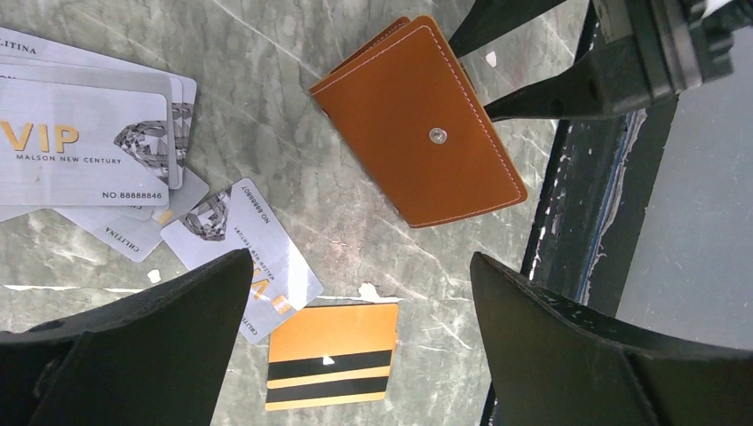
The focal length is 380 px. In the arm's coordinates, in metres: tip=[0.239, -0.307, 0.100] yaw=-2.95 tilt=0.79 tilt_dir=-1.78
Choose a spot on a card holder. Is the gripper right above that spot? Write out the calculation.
Card holder: pixel (399, 102)
Where the gripper would land: (311, 220)
Error right in the image ~ 0.033 m
Error up in the image ~ 0.065 m
Image right, in the arm's axes = (cos(yaw), sin(yaw)) = (cos(-2.95), sin(-2.95)) = (-0.982, -0.190)
Image up, in the arm's axes = (-sin(yaw), cos(yaw)) = (0.190, -0.982)
Move = error right * image right + error up * image up = 0.033 * (-0.982, -0.190) + 0.065 * (0.190, -0.982) = (-0.020, -0.070) m
New position = tip + move = (0.239, -0.307) + (-0.020, -0.070) = (0.219, -0.377) m
Length of the move = sqrt((-0.020)**2 + (-0.070)**2) = 0.073 m
Lined up (within 0.02 m)? 0.073 >= 0.02, so no
